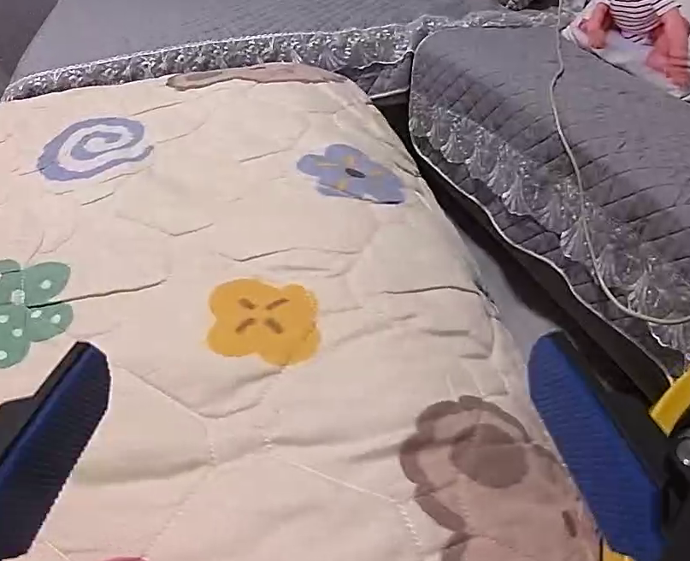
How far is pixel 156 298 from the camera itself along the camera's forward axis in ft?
0.95

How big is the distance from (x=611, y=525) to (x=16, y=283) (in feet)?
1.13

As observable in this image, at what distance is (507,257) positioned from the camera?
1.18 m

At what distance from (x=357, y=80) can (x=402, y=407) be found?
103.6 cm

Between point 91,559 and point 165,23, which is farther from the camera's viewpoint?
point 165,23

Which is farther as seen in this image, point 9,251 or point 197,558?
point 9,251

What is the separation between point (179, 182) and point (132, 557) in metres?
0.27

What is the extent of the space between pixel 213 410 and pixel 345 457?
0.218ft

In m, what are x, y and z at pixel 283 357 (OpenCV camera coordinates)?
(-0.030, 0.039, 0.259)

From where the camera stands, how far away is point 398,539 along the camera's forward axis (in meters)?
0.19

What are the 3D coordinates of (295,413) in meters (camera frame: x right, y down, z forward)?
(-0.022, 0.061, 0.236)

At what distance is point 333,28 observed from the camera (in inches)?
44.00

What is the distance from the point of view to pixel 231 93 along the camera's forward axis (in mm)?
480

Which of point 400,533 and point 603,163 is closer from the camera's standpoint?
point 400,533

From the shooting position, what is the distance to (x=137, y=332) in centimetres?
27.3

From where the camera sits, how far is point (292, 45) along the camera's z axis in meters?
1.06

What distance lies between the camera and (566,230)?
0.82 meters
